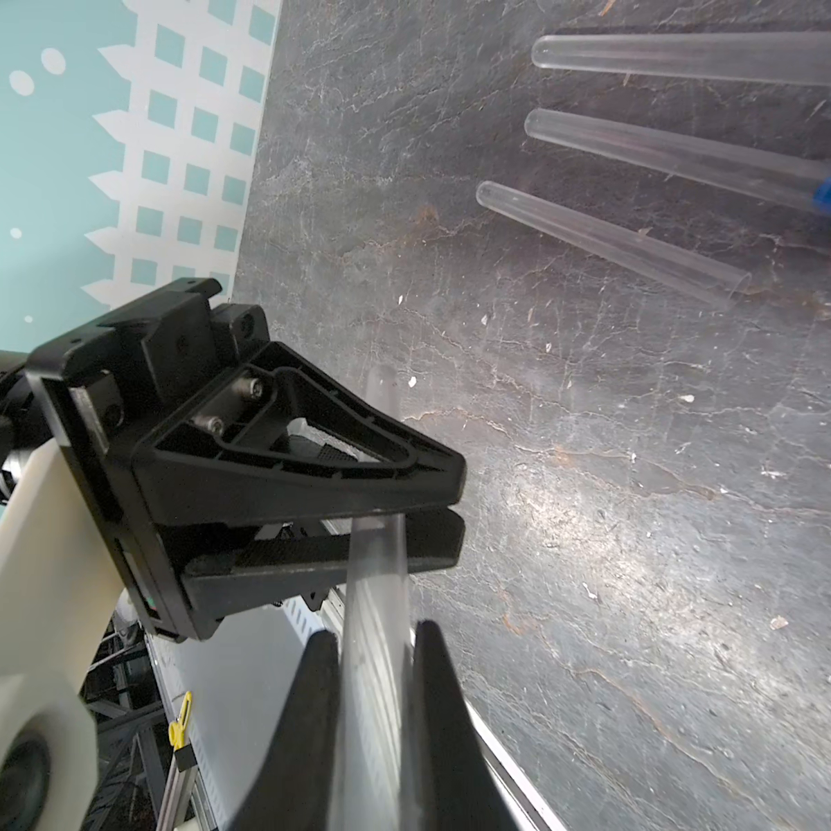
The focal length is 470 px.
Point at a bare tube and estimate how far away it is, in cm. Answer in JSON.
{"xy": [690, 272], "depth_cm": 19.9}
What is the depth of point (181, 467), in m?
0.117
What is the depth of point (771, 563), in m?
0.186
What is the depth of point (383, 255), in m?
0.366
